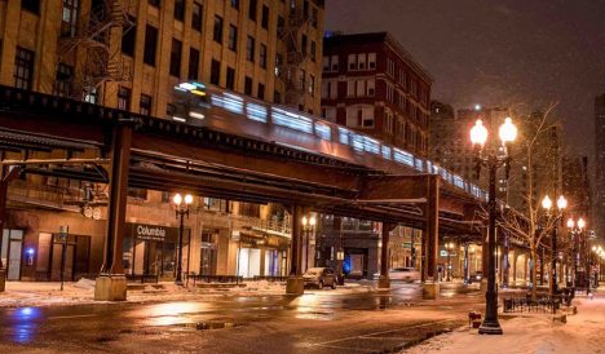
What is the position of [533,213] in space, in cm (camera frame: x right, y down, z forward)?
(1188, 190, 3765)

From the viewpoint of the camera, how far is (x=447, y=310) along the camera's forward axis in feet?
104

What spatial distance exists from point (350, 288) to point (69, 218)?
2120 centimetres

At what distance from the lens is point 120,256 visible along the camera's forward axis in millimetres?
30203

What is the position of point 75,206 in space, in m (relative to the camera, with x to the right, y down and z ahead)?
(-13.37, 1.71, 44.32)

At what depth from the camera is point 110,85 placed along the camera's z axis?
4566 cm

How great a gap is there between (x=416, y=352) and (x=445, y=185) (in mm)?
37594

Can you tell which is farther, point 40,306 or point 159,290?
point 159,290

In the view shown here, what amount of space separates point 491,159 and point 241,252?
4583 centimetres

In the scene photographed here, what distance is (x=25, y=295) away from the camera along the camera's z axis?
3048 centimetres

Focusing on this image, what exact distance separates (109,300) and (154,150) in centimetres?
650

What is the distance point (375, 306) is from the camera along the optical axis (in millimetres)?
32490

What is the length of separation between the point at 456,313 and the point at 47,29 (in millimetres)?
26583

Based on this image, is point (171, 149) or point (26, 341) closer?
point (26, 341)

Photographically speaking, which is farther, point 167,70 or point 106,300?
point 167,70

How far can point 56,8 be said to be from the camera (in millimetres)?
41392

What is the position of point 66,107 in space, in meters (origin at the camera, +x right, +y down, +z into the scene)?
(-8.89, -2.61, 28.28)

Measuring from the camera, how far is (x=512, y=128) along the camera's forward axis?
19.3 metres

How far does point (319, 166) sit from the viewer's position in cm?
4037

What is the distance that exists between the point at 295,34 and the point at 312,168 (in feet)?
101

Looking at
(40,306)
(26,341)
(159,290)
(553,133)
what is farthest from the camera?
(553,133)

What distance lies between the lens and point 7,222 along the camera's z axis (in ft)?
134

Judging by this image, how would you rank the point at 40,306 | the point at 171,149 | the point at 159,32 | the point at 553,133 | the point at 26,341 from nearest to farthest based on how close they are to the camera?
the point at 26,341 → the point at 40,306 → the point at 171,149 → the point at 159,32 → the point at 553,133
